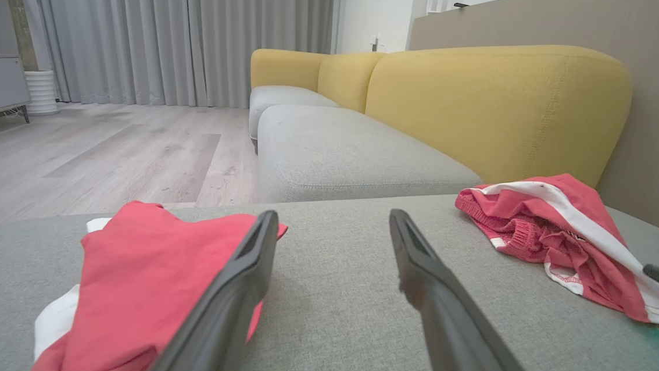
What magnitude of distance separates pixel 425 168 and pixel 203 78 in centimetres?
328.8

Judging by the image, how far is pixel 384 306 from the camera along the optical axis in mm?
234

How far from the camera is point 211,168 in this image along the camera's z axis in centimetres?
153.5

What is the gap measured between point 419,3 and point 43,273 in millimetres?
2060

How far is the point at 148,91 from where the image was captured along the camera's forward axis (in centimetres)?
318.0

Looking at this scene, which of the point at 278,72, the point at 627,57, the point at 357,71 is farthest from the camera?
the point at 278,72

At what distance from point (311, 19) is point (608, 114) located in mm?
3318

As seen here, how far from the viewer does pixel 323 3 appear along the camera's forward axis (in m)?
3.311

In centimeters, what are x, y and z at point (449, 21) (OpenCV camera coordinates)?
(60.8, -82.8, 143.8)

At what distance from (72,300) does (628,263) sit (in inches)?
18.63

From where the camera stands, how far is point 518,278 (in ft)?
0.916

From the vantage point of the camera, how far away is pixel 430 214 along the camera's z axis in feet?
1.326

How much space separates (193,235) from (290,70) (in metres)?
2.684

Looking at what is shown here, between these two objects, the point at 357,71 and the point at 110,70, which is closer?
the point at 357,71

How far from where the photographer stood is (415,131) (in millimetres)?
1144

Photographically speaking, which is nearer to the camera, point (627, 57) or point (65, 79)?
point (627, 57)

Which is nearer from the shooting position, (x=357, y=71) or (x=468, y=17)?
(x=468, y=17)

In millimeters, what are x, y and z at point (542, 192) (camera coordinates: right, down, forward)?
(243, 8, 315)

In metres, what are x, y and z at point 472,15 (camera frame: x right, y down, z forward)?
(0.651, -0.773, 1.284)

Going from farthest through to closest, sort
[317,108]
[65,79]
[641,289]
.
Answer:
[65,79], [317,108], [641,289]

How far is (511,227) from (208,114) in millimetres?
3071

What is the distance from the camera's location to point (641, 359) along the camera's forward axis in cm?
20.3

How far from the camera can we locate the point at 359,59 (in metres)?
1.786
